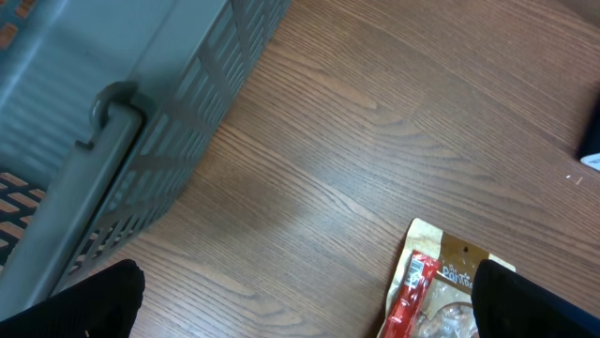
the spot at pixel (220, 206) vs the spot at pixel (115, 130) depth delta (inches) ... 11
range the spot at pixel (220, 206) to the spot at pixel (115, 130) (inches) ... 11
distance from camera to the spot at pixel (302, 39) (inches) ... 15
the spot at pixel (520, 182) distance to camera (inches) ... 16
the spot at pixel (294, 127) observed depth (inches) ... 15
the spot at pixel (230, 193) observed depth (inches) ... 15
